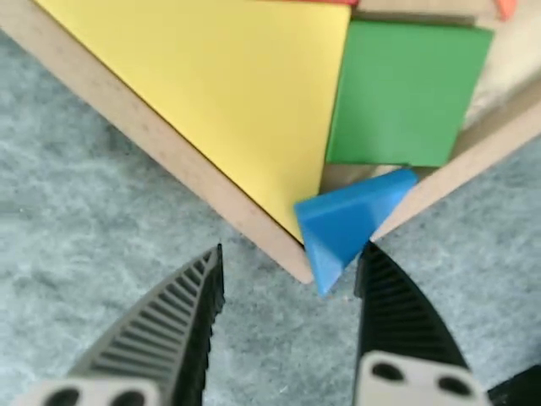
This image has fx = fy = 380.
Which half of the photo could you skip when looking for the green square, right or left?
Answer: Left
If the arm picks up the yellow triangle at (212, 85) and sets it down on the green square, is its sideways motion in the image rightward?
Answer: Yes
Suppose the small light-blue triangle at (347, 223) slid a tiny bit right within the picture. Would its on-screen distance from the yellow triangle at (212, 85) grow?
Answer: Yes
